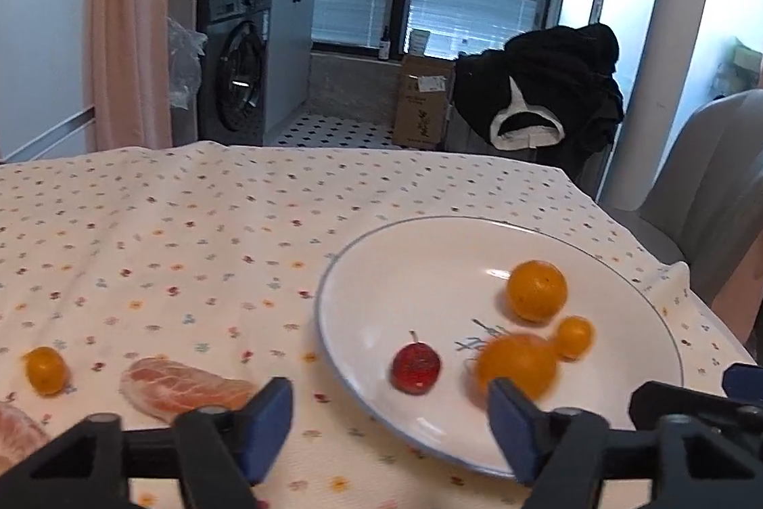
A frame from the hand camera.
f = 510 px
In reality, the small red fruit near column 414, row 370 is 2.4 cm wide.
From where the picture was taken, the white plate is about 31.9 cm away.
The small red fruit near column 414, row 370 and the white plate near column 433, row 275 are 8.8 cm apart.
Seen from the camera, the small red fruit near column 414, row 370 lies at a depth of 24.6 cm.
